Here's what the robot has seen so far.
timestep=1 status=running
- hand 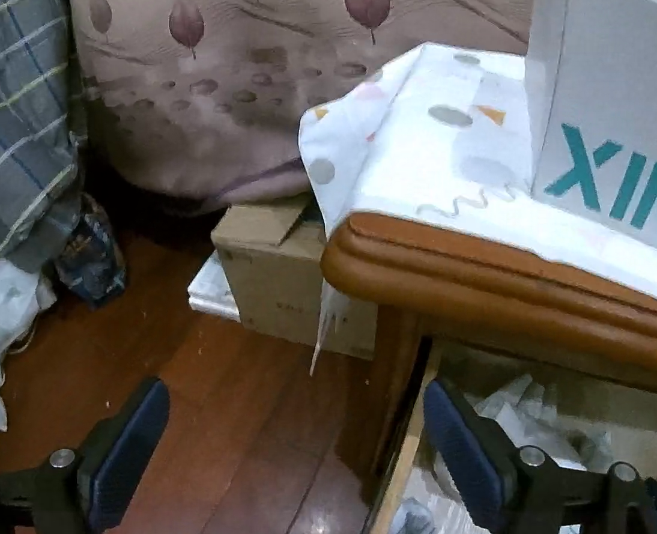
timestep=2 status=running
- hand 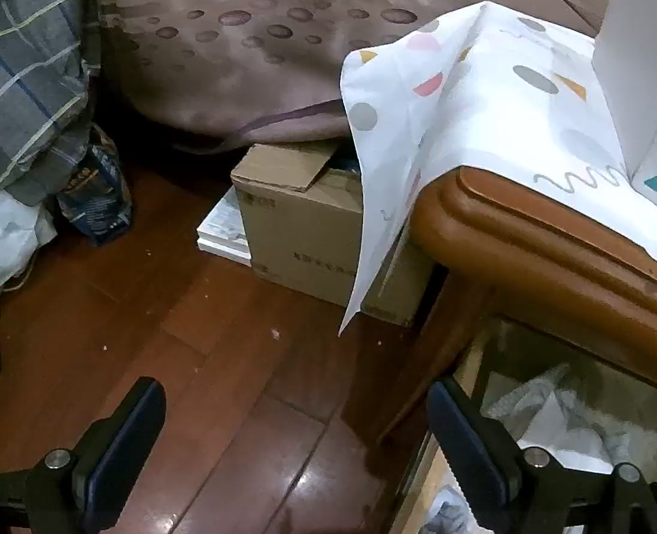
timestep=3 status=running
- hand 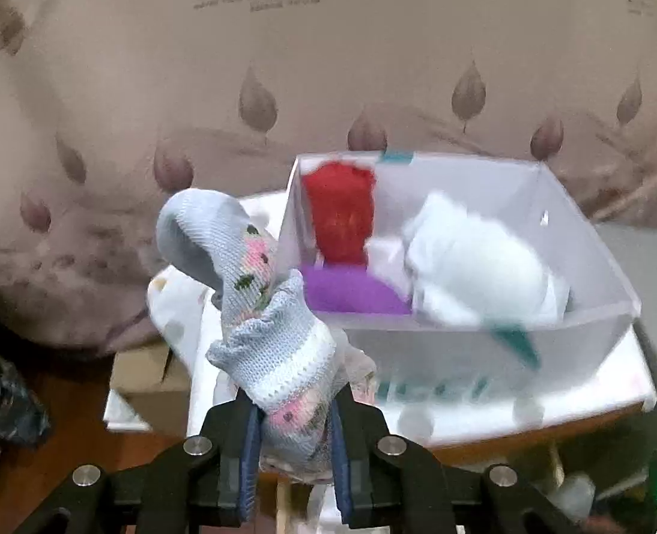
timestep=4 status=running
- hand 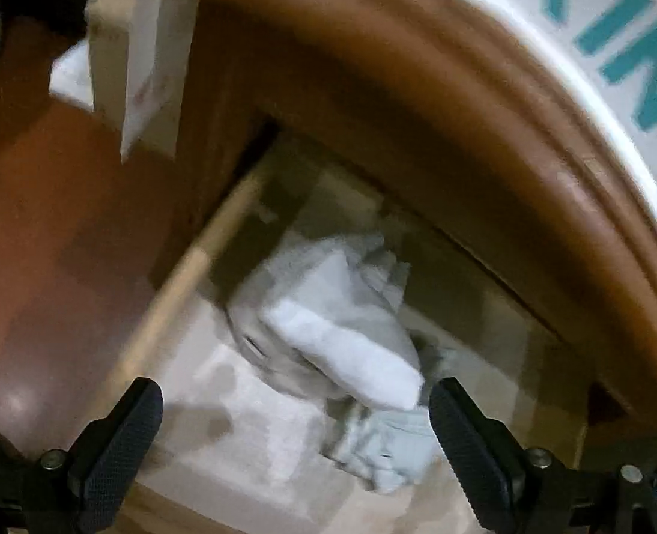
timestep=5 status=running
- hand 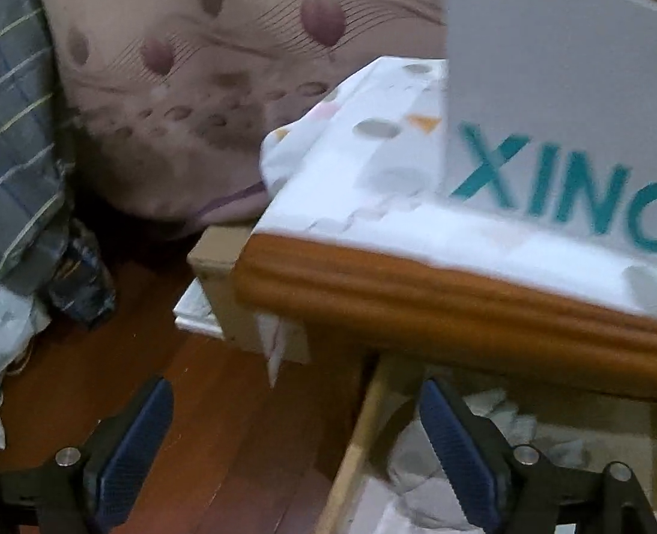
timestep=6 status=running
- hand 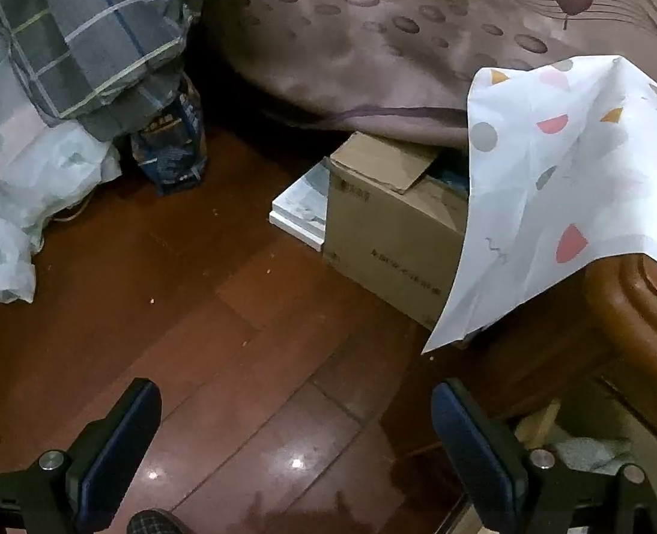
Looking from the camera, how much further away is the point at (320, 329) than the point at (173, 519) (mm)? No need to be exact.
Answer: 191 millimeters
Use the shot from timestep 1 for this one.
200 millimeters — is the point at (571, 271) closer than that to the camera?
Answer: yes
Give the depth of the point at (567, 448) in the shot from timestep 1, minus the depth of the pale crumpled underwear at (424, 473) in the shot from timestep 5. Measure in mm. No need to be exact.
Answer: -43 millimeters
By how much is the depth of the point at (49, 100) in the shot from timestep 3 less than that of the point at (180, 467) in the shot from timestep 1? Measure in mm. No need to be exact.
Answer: 140 millimeters
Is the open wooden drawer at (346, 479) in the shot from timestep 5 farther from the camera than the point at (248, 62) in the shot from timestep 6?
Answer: no
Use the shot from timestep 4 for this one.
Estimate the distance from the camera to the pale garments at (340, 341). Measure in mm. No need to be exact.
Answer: 172 millimeters
